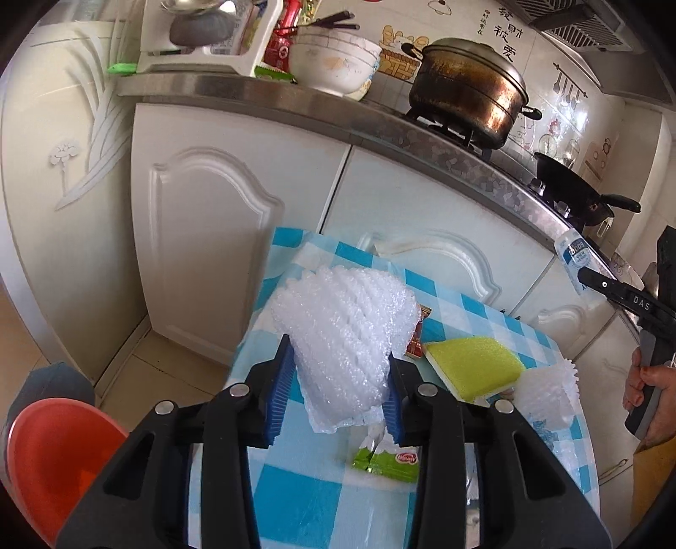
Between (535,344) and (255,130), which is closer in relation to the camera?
(255,130)

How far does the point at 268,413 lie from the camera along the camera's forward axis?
0.069 meters

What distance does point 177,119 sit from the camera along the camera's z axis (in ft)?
0.989

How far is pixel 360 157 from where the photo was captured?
0.320 meters

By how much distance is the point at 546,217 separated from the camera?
291mm

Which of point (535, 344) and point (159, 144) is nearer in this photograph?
point (159, 144)

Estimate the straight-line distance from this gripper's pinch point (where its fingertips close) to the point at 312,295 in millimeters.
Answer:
27

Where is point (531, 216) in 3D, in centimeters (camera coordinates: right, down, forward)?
(29.4, -8.8, 29.6)

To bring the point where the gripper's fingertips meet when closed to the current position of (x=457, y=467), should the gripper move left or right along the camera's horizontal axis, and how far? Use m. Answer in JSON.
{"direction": "right", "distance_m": 0.029}

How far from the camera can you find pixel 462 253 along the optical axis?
379 millimetres

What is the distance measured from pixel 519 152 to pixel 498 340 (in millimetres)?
752

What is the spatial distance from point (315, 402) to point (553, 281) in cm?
52.0

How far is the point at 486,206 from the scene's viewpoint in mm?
327

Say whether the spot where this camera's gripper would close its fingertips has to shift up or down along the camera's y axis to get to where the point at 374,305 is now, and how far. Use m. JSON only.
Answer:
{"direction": "up", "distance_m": 0.020}

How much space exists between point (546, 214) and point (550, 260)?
12.0cm

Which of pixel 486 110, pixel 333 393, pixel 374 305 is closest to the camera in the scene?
pixel 333 393

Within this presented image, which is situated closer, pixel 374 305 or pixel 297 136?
pixel 374 305

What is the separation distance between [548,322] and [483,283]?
0.241 m

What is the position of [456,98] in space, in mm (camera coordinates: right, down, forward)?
(234, -339, 369)

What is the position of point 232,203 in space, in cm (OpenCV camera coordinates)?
(-16.1, -11.4, 37.8)

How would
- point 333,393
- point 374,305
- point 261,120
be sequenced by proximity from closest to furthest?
point 333,393, point 374,305, point 261,120

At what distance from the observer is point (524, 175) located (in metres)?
0.712

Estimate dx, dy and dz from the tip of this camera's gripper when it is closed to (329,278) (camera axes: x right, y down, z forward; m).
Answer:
(-0.002, -0.033, 0.004)

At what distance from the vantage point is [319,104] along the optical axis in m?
0.268

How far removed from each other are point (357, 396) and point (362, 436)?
0.341 feet

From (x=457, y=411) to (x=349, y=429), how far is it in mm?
139

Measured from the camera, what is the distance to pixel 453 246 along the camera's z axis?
1.231 ft
